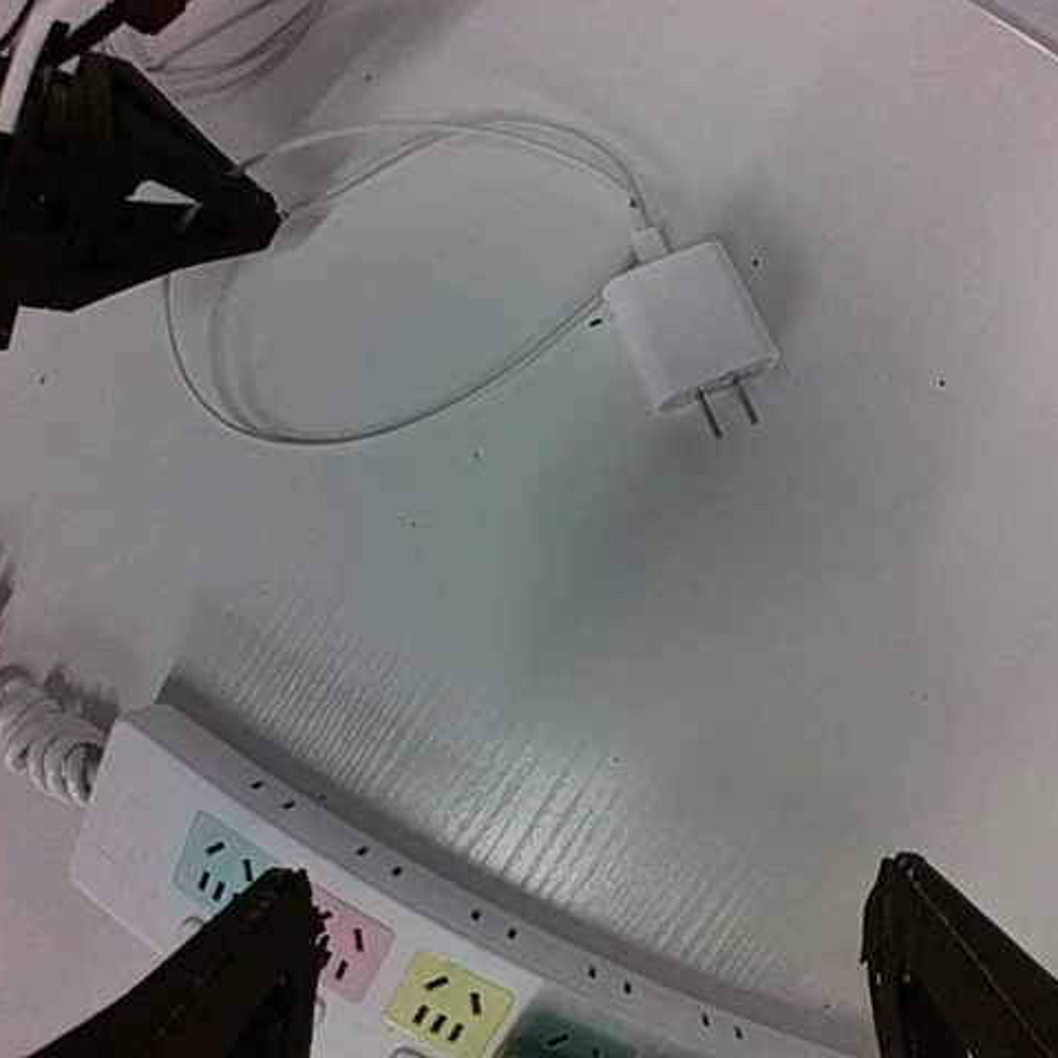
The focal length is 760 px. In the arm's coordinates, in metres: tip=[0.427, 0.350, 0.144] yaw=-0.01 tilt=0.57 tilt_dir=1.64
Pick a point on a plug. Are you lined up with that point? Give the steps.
Plug: pixel (685, 312)
Where the gripper would land: (612, 740)
Error right in the image: about 0.026 m
Error up in the image: about 0.132 m
Image right, in the arm's axes = (cos(yaw), sin(yaw)) = (cos(-0.01), sin(-0.01)) = (1.000, -0.010)
Image up, in the arm's axes = (-sin(yaw), cos(yaw)) = (0.010, 1.000)
Move = error right * image right + error up * image up = 0.026 * (1.000, -0.010) + 0.132 * (0.010, 1.000) = (0.027, 0.132) m
Goal = tip + move = (0.427, 0.350) + (0.027, 0.132) = (0.454, 0.482) m
Distance to move = sqrt(0.027^2 + 0.132^2) = 0.135 m
Lined up (within 0.02 m)? 0.135 >= 0.02, so no
